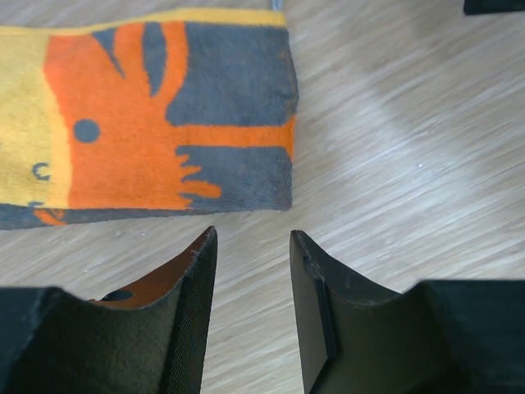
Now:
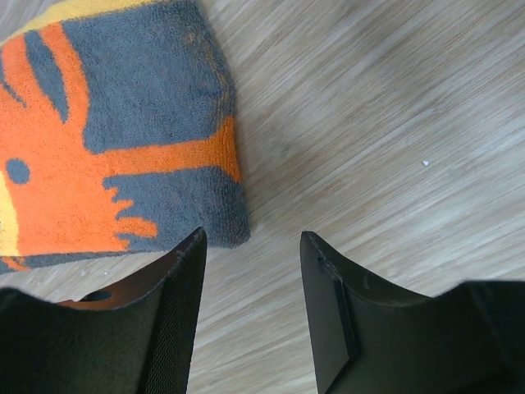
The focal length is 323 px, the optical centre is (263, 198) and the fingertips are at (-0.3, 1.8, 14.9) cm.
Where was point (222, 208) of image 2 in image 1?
[282, 178]
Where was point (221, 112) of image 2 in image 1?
[291, 109]
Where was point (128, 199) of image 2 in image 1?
[197, 166]
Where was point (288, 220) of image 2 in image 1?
[320, 197]
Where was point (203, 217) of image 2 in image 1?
[267, 183]
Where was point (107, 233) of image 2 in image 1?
[171, 192]
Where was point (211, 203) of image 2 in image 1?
[275, 174]
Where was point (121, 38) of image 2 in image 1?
[232, 43]
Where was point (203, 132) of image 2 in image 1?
[277, 121]
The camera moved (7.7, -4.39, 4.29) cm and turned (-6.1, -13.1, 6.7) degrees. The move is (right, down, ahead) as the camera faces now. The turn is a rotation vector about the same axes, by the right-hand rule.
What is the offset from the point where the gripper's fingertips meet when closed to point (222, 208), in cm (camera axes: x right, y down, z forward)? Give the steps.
In image 1: (282, 178)
Lens distortion: small
With the camera's turn undone = (282, 178) rotated by (6.1, 13.1, -6.7) degrees = (354, 135)
Disparity in x = 354 - 222 = 132 px
Pixels from centre = 354 - 263 = 91 px
Depth = (focal length * move right - pixels from centre * move ahead) / disparity = (323 * 7.7 - 91 * 4.29) / 132 = (2487.1 - 390.39) / 132 = 2096.71 / 132 = 15.9 cm
Right of the camera = (x - centre x) * depth / focal length = (222 - 263) * 15.9 / 323 = -2.0 cm
Down from the camera = (y - centre y) * depth / focal length = (208 - 198) * 15.9 / 323 = 0.5 cm
Offset = (right, down, depth) - fingertips = (-2.0, 0.5, 15.9) - (-0.3, 1.8, 14.9) = (-1.7, -1.3, 1.0) cm
If I closed now, would that point be between the fingertips? no
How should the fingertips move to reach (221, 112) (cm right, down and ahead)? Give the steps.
In image 1: (291, 109)
Lens distortion: small
With the camera's turn undone = (291, 109) rotated by (6.1, 13.1, -6.7) degrees = (357, 58)
Disparity in x = 357 - 221 = 136 px
Pixels from centre = 357 - 263 = 94 px
Depth = (focal length * move right - pixels from centre * move ahead) / disparity = (323 * 7.7 - 94 * 4.29) / 136 = (2487.1 - 403.26) / 136 = 2083.84 / 136 = 15.3 cm
Right of the camera = (x - centre x) * depth / focal length = (221 - 263) * 15.3 / 323 = -2.0 cm
Down from the camera = (y - centre y) * depth / focal length = (112 - 198) * 15.3 / 323 = -4.1 cm
Offset = (right, down, depth) - fingertips = (-2.0, -4.1, 15.3) - (-0.3, 1.8, 14.9) = (-1.7, -5.9, 0.4) cm
If I closed now, would that point be between the fingertips? no
